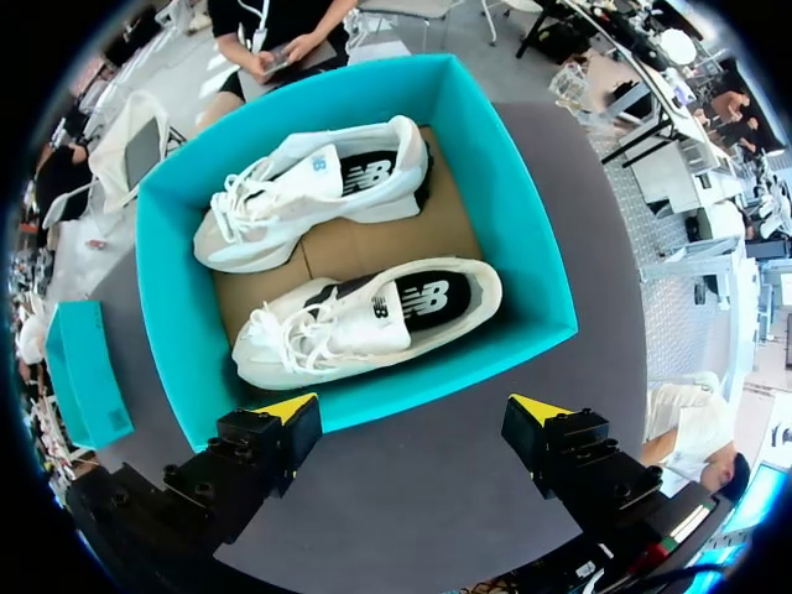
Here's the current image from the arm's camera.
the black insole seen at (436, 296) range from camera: 0.264 meters
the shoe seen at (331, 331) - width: 0.077 meters
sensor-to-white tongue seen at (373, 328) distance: 0.201 meters
